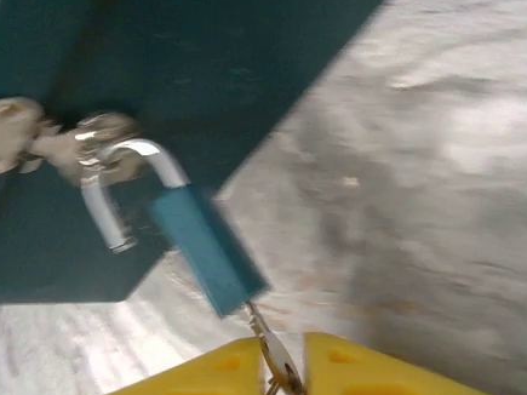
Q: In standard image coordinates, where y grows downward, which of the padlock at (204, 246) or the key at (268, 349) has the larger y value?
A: the key
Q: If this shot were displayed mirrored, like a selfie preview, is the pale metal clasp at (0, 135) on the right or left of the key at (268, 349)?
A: right
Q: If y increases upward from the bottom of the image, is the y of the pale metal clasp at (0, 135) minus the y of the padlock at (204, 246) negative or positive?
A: positive
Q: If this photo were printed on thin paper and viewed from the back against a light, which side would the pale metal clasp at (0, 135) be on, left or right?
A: right
